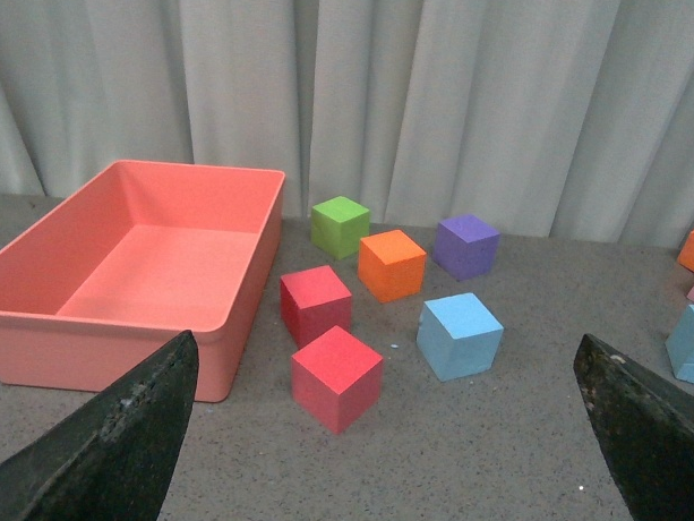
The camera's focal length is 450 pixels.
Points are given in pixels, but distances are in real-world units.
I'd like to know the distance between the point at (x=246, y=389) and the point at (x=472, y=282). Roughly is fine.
Approx. 0.33 m.
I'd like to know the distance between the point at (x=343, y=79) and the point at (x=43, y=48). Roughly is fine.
Approx. 0.43 m.
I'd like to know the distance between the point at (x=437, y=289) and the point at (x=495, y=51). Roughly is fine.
Approx. 0.32 m.
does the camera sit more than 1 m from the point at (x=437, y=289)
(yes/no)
No.
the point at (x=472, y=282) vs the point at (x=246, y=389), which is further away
The point at (x=472, y=282).
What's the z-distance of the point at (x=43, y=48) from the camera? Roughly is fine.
Approx. 0.64 m.
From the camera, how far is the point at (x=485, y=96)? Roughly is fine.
Approx. 0.62 m.
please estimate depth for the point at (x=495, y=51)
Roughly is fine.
Approx. 0.59 m.
